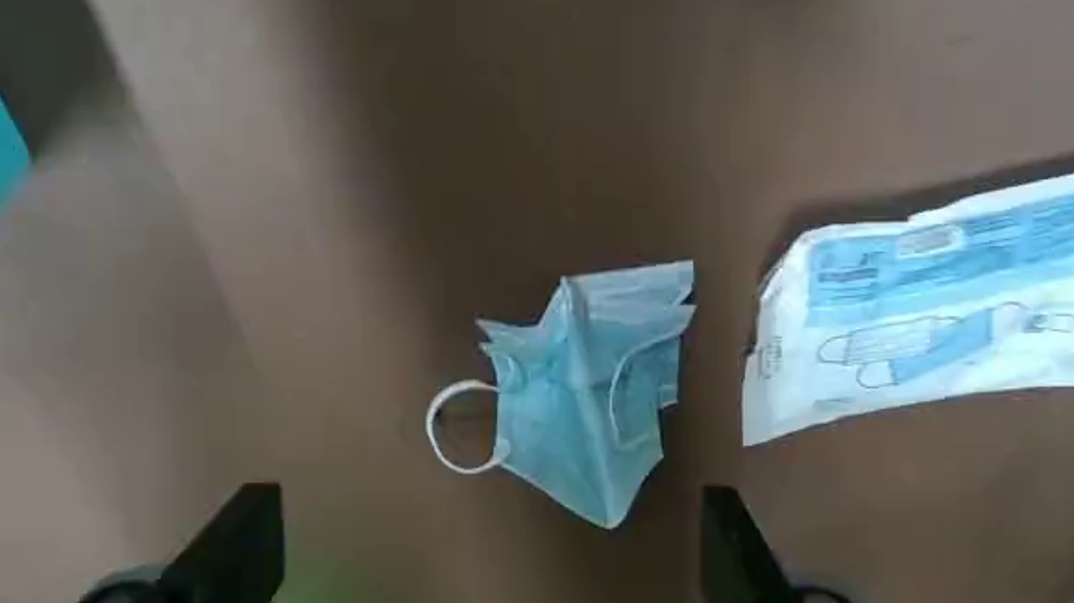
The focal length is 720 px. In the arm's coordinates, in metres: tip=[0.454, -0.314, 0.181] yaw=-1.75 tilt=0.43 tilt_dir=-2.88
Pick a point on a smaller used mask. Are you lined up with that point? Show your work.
Smaller used mask: pixel (586, 378)
Going straight down, the gripper lands at: (440, 184)
Offset right in the picture ≈ 0.061 m
Offset up in the picture ≈ -0.094 m
Picture right, in the arm's axes = (cos(yaw), sin(yaw)) = (cos(-1.75), sin(-1.75)) = (-0.178, -0.984)
Picture up, in the arm's axes = (-sin(yaw), cos(yaw)) = (0.984, -0.178)
Move = offset right · picture right + offset up · picture up = 0.061 · (-0.178, -0.984) + (-0.094) · (0.984, -0.178) = (-0.103, -0.043) m
Goal = tip + move = (0.454, -0.314) + (-0.103, -0.043) = (0.351, -0.357) m
Distance to move = √((-0.103)² + (-0.043)²) = 0.112 m
Lined up (within 0.02 m)? 0.112 ≥ 0.02, so no
